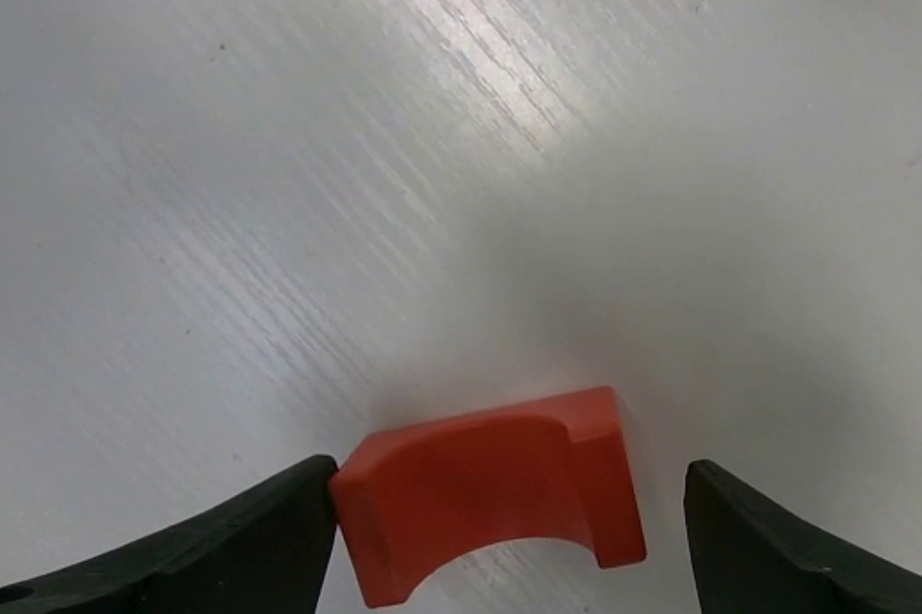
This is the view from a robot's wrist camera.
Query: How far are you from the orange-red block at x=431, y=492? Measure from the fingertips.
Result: It measures 0.017 meters.
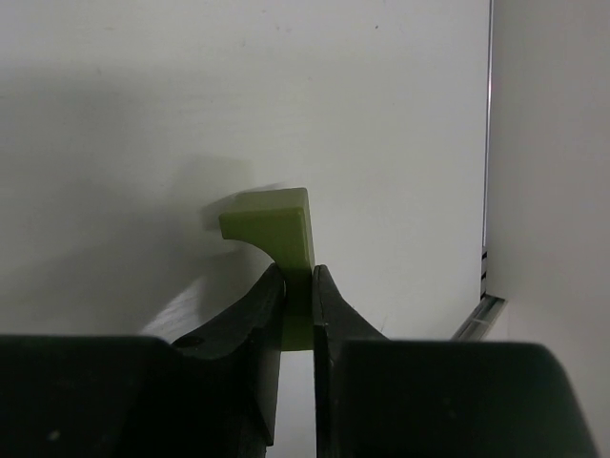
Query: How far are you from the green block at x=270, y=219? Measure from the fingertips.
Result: It measures 0.030 meters.
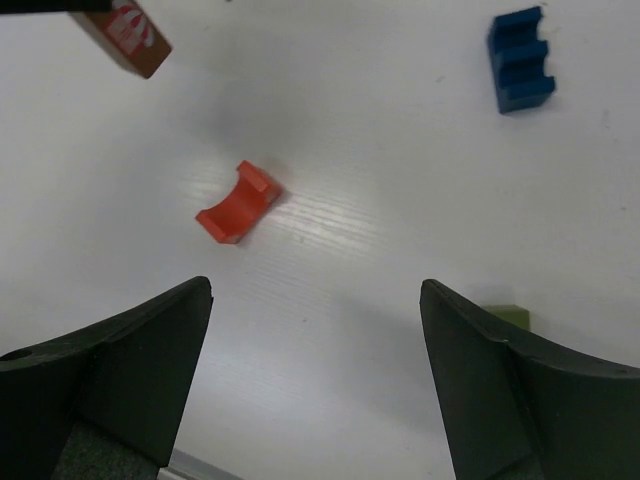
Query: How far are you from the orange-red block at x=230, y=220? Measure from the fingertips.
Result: It measures 0.176 meters.
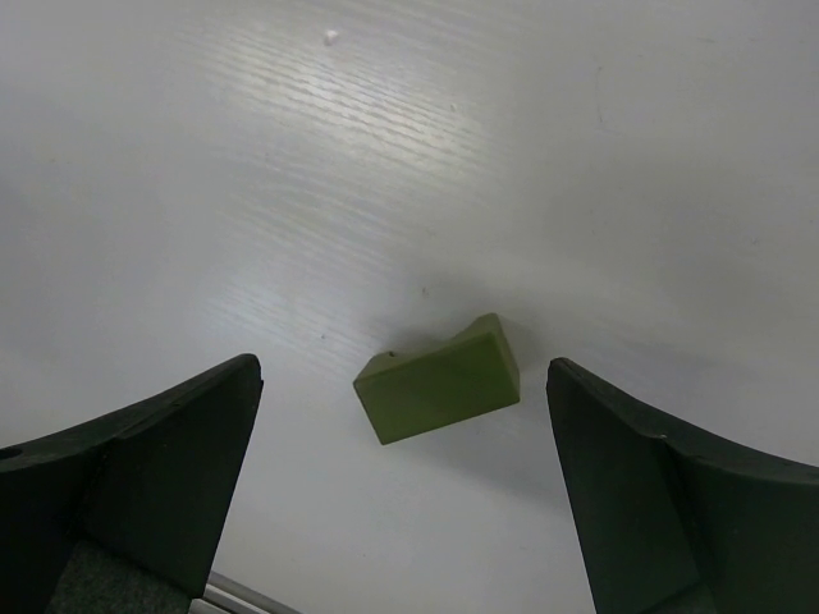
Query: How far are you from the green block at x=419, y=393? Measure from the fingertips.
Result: It measures 0.047 meters.
